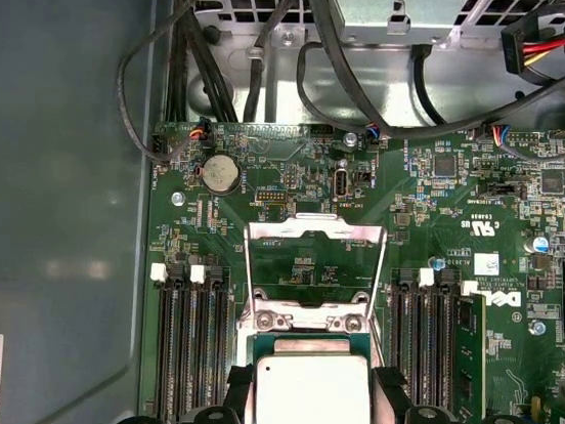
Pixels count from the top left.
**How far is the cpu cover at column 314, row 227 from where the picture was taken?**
17.2 centimetres

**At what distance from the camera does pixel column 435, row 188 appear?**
22.0 centimetres

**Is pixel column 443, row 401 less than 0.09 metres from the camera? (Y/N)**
N

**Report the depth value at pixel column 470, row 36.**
24.3 centimetres

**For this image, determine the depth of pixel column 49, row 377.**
14.4 centimetres

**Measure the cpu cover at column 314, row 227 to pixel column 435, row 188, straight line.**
8.7 centimetres

